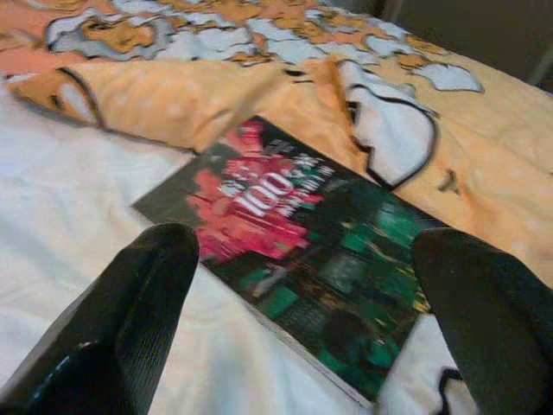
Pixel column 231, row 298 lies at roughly 21.4 cm from the camera.
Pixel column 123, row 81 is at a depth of 31.2 cm.
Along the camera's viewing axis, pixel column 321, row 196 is 27.0 cm out.
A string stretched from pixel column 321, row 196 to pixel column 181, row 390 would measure 16.0 cm.
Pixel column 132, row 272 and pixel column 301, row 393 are 15.3 cm apart.
